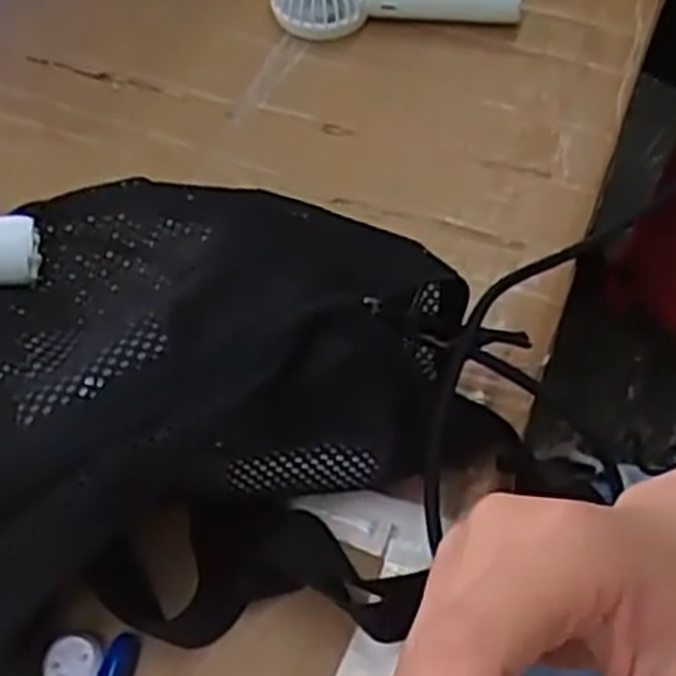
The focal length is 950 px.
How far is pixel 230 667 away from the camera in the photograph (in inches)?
14.00

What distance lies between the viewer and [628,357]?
1.232 metres

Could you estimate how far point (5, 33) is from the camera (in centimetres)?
55.8

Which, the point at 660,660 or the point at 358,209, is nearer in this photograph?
the point at 660,660

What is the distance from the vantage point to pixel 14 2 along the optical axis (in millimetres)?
574

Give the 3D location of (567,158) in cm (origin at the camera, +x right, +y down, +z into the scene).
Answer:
(12.0, -9.4, 48.9)

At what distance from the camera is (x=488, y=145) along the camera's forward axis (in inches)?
19.44

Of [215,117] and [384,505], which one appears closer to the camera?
[384,505]

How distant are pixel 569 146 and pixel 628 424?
815mm

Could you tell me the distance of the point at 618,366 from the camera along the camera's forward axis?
123.6cm

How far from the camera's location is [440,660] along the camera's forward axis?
0.176 metres

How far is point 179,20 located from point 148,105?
3.05 inches

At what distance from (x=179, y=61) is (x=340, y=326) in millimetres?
265

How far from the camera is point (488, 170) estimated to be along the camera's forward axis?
0.486 m

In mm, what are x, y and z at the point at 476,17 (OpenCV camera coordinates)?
(82, -189, 550)

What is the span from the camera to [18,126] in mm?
512

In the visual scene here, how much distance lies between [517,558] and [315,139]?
0.343 m

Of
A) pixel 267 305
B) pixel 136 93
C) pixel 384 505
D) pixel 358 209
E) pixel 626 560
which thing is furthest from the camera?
pixel 136 93

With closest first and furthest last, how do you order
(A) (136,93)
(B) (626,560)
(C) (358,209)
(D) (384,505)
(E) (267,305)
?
(B) (626,560), (E) (267,305), (D) (384,505), (C) (358,209), (A) (136,93)

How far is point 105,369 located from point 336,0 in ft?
1.037

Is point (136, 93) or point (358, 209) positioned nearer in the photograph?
point (358, 209)

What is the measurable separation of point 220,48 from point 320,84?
67mm

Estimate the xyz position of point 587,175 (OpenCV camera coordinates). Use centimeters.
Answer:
(12.9, -8.4, 48.3)
